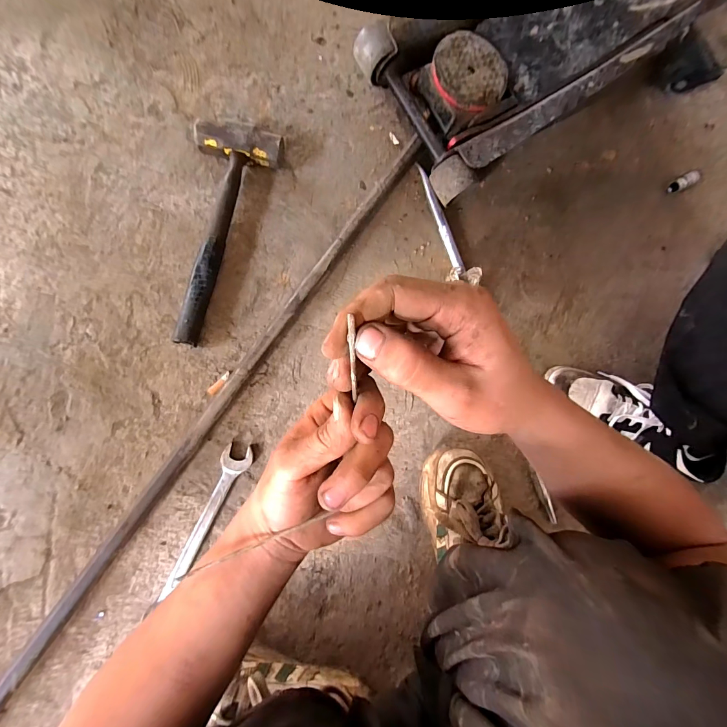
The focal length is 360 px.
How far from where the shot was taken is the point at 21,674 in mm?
419

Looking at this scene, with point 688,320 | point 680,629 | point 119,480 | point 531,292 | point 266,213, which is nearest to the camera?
point 680,629

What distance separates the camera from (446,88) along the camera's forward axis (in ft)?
1.637

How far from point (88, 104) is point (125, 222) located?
7.18 inches

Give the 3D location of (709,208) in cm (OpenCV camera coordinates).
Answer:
(59.5, -26.7, 62.2)

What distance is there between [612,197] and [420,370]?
2.259 feet

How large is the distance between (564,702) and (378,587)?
441mm

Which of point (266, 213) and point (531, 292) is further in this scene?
point (531, 292)

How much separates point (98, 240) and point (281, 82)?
1.182ft

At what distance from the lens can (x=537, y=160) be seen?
0.612 metres

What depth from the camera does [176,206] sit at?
0.515 m

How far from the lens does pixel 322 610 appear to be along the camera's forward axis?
1.641 feet

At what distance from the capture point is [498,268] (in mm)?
581

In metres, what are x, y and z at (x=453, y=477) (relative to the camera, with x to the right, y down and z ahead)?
(0.120, 0.152, 0.484)

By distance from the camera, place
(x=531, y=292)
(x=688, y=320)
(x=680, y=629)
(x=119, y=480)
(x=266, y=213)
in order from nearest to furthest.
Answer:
(x=680, y=629), (x=688, y=320), (x=119, y=480), (x=266, y=213), (x=531, y=292)

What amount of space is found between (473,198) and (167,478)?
24.13 inches

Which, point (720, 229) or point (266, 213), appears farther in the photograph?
point (720, 229)

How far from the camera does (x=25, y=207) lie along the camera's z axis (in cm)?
48.6

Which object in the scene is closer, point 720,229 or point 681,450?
point 681,450

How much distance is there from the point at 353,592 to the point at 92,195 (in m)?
0.659

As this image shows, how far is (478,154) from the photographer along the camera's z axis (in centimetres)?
51.6

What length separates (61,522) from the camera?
1.499 feet

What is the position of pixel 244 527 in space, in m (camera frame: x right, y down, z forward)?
(-0.080, 0.109, 0.241)
